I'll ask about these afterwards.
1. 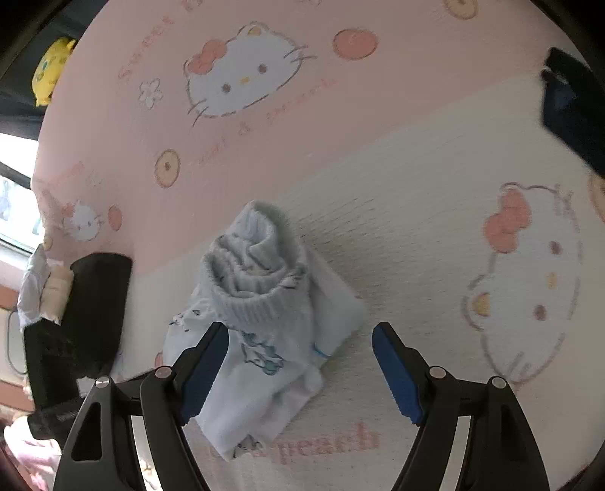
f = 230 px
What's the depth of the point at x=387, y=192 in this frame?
14.6 cm
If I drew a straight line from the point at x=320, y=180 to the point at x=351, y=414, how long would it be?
16.8 cm
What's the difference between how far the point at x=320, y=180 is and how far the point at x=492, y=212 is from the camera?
7.1 cm
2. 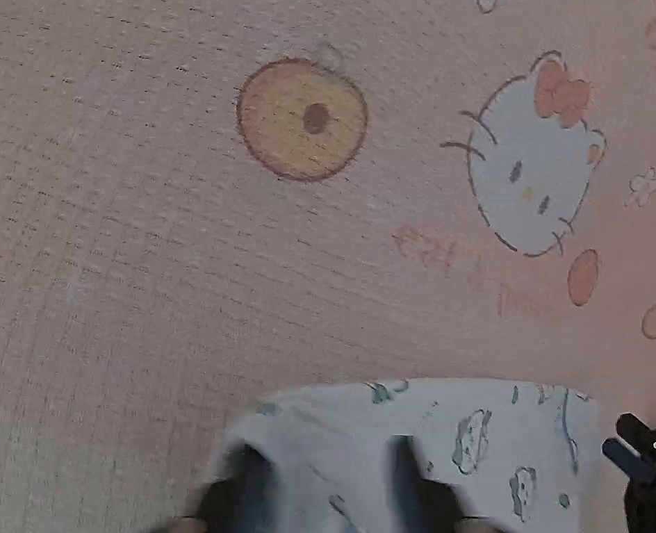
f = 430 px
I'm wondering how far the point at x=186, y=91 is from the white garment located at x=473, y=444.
24.3 cm
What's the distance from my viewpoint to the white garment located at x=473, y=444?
22.8 cm
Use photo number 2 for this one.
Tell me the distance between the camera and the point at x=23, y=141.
13.7 cm
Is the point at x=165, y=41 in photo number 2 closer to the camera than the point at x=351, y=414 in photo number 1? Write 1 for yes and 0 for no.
0
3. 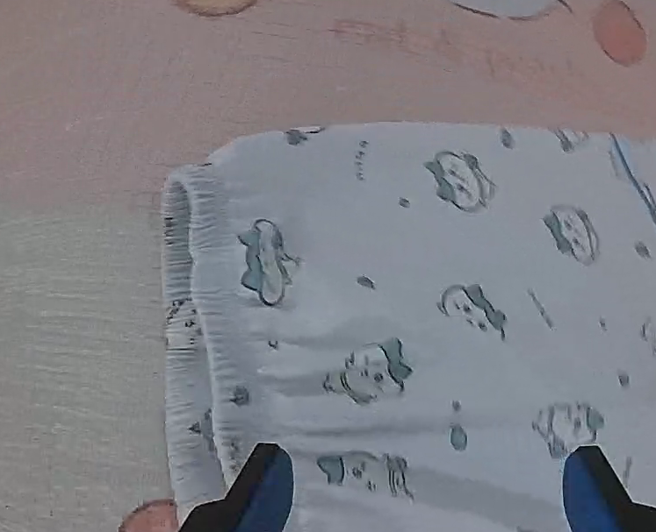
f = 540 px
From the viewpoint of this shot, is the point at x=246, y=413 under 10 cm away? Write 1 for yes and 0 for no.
0
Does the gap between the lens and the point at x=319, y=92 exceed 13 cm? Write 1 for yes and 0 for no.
1
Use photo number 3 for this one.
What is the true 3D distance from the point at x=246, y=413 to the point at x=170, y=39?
20.2 cm
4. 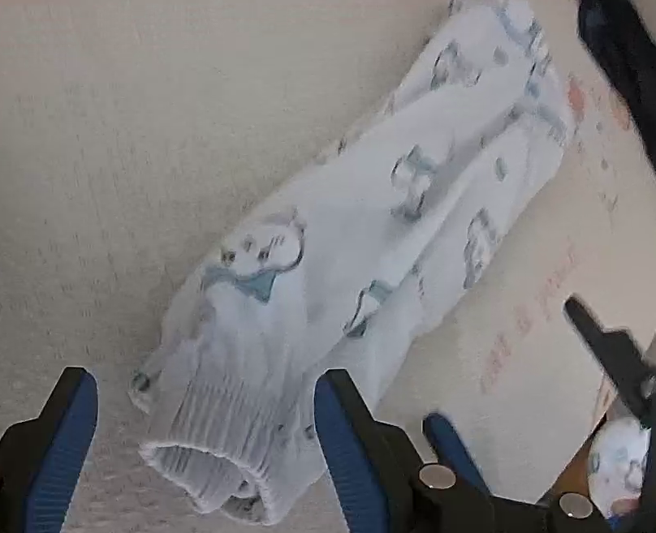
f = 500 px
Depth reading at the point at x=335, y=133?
25.0 cm
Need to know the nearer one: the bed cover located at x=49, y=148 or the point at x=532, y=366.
the bed cover located at x=49, y=148
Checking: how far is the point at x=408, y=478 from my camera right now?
8.5 cm
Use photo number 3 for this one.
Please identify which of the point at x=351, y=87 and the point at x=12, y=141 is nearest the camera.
the point at x=12, y=141
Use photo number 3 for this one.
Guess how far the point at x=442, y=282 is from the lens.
26.0 cm
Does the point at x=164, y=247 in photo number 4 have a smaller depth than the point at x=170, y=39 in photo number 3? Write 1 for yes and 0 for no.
1
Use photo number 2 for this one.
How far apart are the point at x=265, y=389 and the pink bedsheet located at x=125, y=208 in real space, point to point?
9.4 cm
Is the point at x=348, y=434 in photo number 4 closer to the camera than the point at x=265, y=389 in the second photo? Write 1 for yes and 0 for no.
1
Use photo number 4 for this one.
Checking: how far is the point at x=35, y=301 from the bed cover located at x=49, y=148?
6.2 cm
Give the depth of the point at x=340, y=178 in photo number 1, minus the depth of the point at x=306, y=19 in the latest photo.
-9.0 cm
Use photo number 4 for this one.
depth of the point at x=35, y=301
15.8 cm
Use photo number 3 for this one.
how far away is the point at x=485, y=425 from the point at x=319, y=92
19.6 cm
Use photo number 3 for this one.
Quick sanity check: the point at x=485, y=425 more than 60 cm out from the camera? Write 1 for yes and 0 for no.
0
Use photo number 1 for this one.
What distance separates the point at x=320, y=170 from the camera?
17.9 cm
